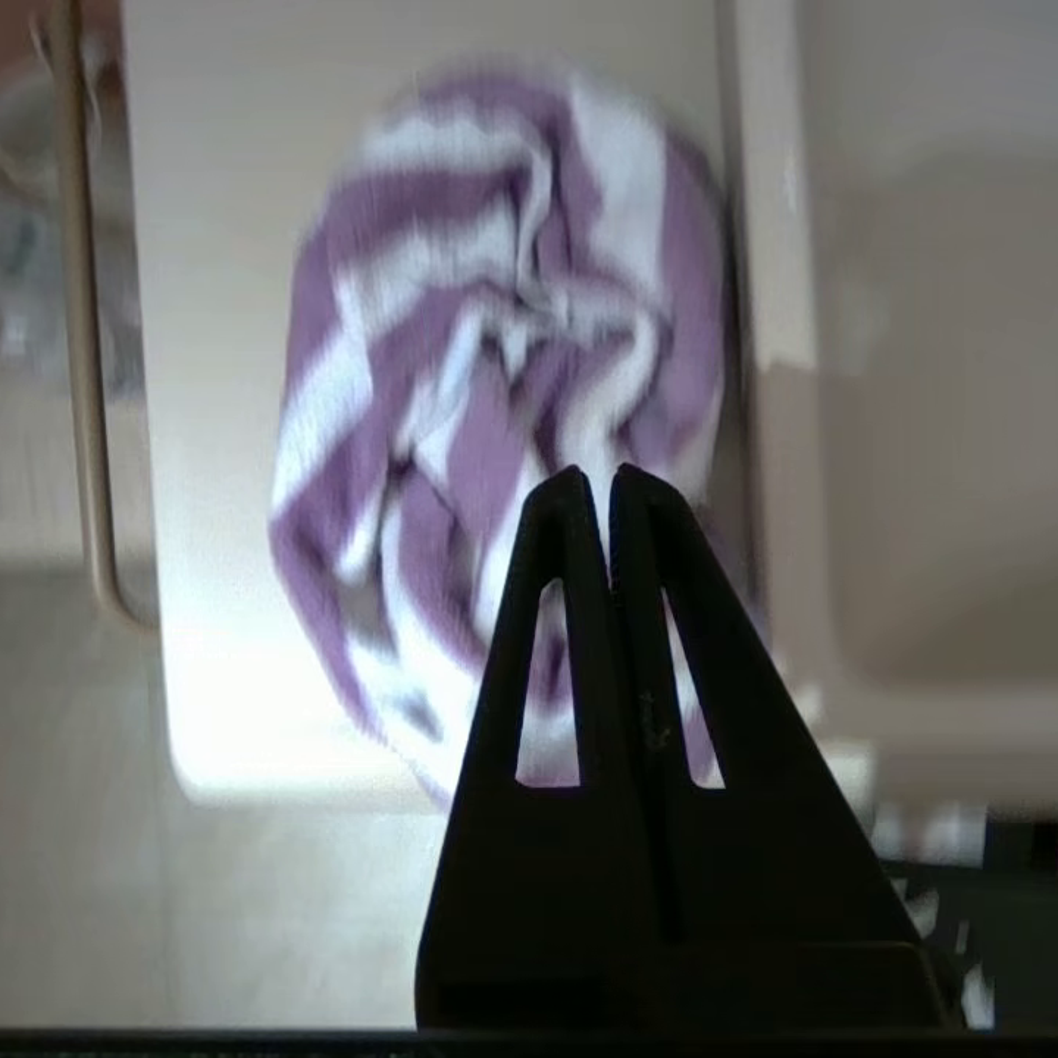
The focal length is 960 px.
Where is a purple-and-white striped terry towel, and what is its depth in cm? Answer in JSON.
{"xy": [504, 347], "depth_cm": 27.1}
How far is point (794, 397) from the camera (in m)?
0.253
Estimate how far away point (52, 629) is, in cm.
133.6
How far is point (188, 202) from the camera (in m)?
0.363
